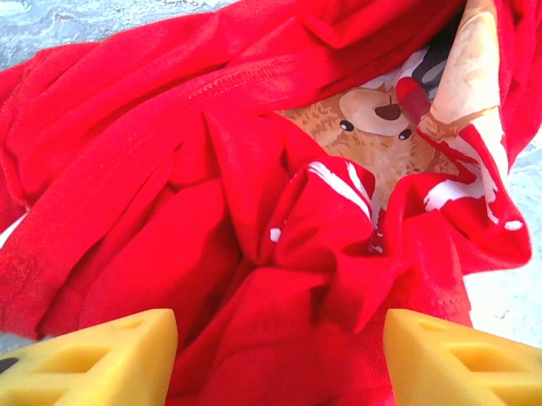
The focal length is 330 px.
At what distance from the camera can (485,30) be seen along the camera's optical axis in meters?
0.14

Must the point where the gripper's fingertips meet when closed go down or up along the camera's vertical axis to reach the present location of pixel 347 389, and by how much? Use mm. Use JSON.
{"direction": "down", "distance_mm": 23}

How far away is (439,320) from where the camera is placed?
81 millimetres

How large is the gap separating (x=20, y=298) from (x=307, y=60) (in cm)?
17.8

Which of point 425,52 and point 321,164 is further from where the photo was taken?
point 425,52

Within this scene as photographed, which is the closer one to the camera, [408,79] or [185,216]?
[185,216]

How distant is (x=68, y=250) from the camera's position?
0.12 meters

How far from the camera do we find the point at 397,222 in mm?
119

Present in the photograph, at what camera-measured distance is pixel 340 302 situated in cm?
10.5

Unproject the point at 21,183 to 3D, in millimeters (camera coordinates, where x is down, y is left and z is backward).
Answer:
(-8, 104, -134)

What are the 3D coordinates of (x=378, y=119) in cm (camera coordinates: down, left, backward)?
(-5.5, -6.8, -21.8)

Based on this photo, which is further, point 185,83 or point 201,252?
point 185,83

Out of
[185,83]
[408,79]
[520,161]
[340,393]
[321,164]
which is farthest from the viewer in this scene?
[520,161]

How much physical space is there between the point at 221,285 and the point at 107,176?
6.2 cm

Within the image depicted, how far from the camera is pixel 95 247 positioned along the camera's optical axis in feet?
0.42

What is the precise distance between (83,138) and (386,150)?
16.7cm

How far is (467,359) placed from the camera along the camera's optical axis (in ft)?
0.23

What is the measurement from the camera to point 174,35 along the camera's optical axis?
176 mm

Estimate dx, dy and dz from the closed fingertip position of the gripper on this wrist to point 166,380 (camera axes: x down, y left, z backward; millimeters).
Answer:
(12, 30, 6)

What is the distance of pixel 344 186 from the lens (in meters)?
0.12

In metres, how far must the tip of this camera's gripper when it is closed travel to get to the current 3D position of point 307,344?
0.02

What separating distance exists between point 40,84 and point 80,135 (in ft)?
0.11

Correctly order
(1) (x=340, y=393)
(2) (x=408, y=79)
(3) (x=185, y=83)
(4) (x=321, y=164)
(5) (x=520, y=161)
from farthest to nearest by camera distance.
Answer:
(5) (x=520, y=161)
(2) (x=408, y=79)
(3) (x=185, y=83)
(4) (x=321, y=164)
(1) (x=340, y=393)

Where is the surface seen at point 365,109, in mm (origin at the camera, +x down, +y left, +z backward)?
(-63, -60, -221)

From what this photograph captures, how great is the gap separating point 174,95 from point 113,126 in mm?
30

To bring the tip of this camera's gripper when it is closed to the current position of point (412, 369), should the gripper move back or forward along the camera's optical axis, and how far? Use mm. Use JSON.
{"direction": "back", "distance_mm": 17}

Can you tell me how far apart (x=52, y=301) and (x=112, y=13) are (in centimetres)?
17.5
